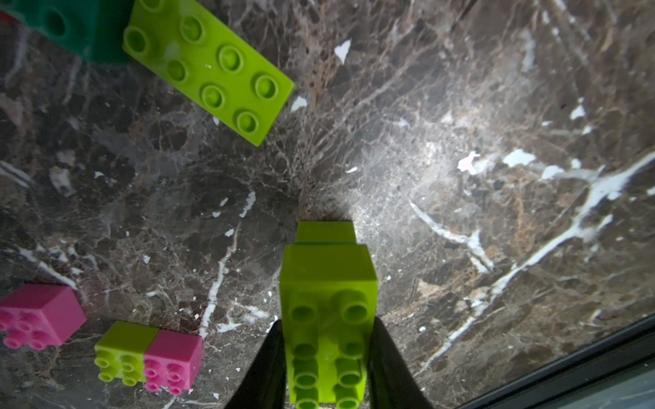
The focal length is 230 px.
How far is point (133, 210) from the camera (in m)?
0.133
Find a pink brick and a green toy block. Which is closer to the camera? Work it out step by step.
Pink brick: at (174, 354), depth: about 16.1 cm
Green toy block: at (176, 39), depth: about 8.9 cm
Comparison: 8.9 < 16.1
Answer: green toy block
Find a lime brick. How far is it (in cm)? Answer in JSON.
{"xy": [328, 282], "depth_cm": 7.1}
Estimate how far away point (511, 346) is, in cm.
17.2
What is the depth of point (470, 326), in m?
0.164
